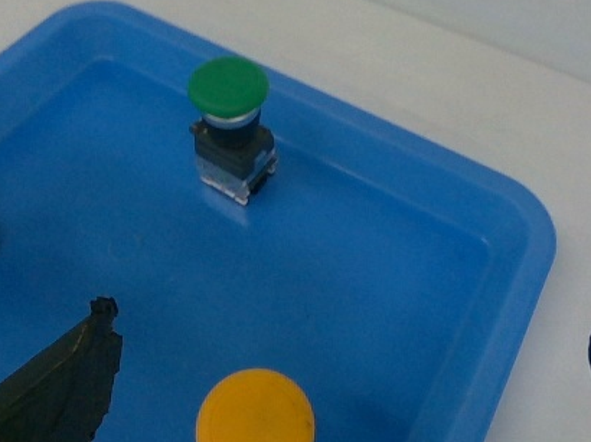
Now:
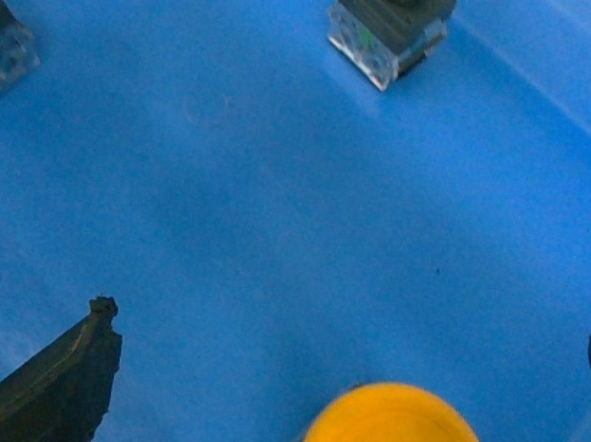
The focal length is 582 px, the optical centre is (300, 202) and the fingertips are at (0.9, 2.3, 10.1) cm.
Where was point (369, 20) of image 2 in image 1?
[219, 163]
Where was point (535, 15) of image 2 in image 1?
[334, 129]
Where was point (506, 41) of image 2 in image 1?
[322, 149]
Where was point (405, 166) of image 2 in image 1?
[273, 251]
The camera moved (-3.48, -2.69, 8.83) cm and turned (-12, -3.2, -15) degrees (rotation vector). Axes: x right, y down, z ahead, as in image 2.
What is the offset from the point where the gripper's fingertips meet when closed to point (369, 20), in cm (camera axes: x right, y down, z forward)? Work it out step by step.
Same point in image 1: (219, 163)
Lens distortion: small
Corrected for the turn = (219, 163) rotated by (12, 3.2, 15) degrees = (279, 23)
Disparity in x = 279 - 369 = -90 px
Pixels from centre = 279 - 300 = -21 px
Depth = (focal length * move right - pixels from centre * move ahead) / disparity = (582 * (-3.48) - (-21) * 8.83) / (-90) = (-2025.36 - (-185.43)) / (-90) = -1839.93 / (-90) = 20.4 cm
Right of the camera = (x - centre x) * depth / focal length = (369 - 300) * 20.4 / 582 = 2.4 cm
Down from the camera = (y - centre y) * depth / focal length = (20 - 202) * 20.4 / 582 = -6.4 cm
From the fingertips = (right, down, depth) - fingertips = (2.4, -6.4, 20.4) - (0.9, 2.3, 10.1) = (1.5, -8.7, 10.3) cm
Between the fingers? no
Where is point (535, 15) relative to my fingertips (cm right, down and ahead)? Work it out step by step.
Same point in image 1: (334, 129)
Lens distortion: small
Corrected for the turn = (334, 129) rotated by (12, 3.2, 15) degrees = (404, 17)
Disparity in x = 404 - 535 = -131 px
Pixels from centre = 404 - 300 = 104 px
Depth = (focal length * move right - pixels from centre * move ahead) / disparity = (582 * (-3.48) - 104 * 8.83) / (-131) = (-2025.36 - 918.32) / (-131) = -2943.68 / (-131) = 22.5 cm
Right of the camera = (x - centre x) * depth / focal length = (535 - 300) * 22.5 / 582 = 9.1 cm
Down from the camera = (y - centre y) * depth / focal length = (15 - 202) * 22.5 / 582 = -7.2 cm
From the fingertips = (right, down, depth) - fingertips = (9.1, -7.2, 22.5) - (0.9, 2.3, 10.1) = (8.2, -9.5, 12.4) cm
Between the fingers? no
